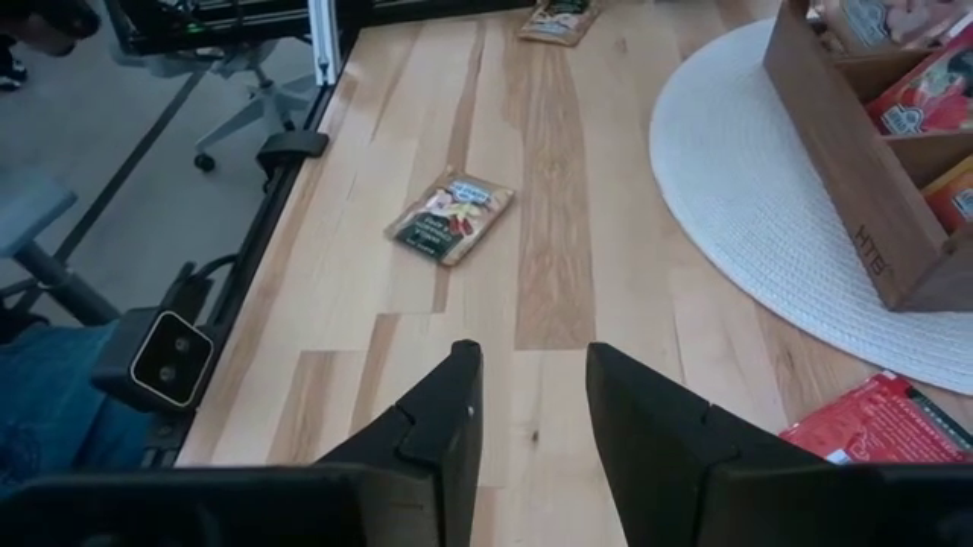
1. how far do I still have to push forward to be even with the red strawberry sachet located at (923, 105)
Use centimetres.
20.7 cm
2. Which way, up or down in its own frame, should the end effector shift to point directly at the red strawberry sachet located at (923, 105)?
up
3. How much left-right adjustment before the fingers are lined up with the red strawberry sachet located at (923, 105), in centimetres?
right by 24.4 cm
